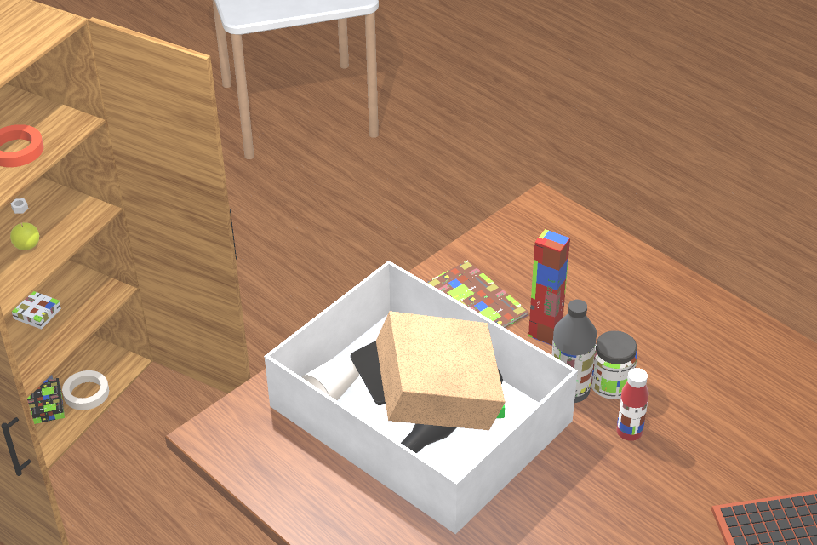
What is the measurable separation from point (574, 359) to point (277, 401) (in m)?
0.491

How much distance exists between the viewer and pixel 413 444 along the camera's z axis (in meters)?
2.197

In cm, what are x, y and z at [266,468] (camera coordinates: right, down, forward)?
(-22.5, 31.2, 222.4)

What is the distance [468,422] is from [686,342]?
1.558 feet

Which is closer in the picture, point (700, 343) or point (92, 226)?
point (700, 343)

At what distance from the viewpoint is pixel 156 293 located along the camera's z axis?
3.324 metres

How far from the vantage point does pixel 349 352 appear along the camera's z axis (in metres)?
2.408

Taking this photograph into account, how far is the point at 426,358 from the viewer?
2.155 metres

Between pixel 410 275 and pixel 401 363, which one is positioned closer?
pixel 401 363

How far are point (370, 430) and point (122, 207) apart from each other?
1.260 metres

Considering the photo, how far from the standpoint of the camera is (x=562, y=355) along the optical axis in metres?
2.253

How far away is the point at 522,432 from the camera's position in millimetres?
2150

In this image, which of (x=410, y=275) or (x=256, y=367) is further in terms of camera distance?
(x=256, y=367)

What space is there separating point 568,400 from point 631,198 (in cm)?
182.3

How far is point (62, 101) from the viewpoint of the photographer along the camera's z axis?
3.046 meters

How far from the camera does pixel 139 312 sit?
3406 millimetres

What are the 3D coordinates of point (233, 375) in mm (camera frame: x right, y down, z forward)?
(-422, 247, 3371)
